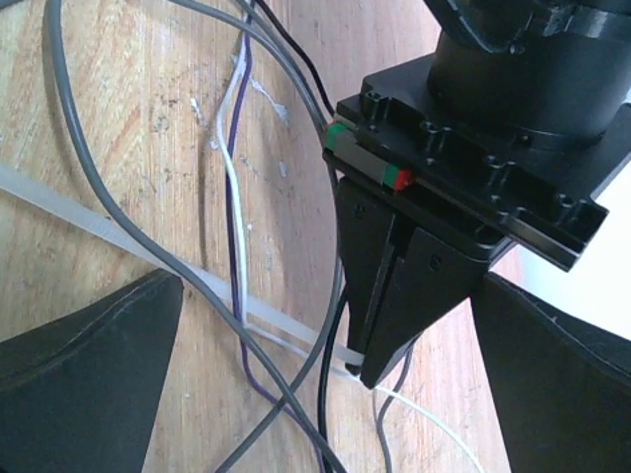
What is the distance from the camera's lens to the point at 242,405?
0.185 metres

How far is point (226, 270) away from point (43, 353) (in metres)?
0.099

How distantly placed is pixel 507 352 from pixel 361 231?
0.060m

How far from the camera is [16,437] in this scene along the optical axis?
7.4cm

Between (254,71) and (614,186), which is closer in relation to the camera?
(254,71)

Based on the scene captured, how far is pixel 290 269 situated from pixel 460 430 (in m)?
0.231

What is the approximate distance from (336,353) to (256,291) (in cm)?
5.8

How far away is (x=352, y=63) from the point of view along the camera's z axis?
0.917ft

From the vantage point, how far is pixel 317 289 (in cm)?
23.2

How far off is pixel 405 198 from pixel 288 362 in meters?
0.095

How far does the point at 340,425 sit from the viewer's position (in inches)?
9.39

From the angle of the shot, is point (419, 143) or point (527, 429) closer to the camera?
point (527, 429)

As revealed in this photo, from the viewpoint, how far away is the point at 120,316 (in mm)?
108

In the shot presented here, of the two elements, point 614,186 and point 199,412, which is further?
point 614,186

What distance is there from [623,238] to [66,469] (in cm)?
65.7

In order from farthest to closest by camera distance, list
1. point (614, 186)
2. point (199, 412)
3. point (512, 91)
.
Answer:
point (614, 186) → point (199, 412) → point (512, 91)

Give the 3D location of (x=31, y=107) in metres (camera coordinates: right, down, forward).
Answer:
(-0.070, -0.032, 0.130)

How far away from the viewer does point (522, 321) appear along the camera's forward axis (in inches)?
4.38

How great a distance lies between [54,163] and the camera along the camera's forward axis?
0.134m

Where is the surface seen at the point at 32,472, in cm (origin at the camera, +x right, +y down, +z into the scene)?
(-4.1, 3.4, 7.9)

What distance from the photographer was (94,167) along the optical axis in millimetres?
142

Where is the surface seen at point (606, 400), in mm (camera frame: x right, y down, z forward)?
(44, 25, 78)

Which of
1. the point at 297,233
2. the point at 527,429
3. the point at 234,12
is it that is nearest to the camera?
the point at 527,429
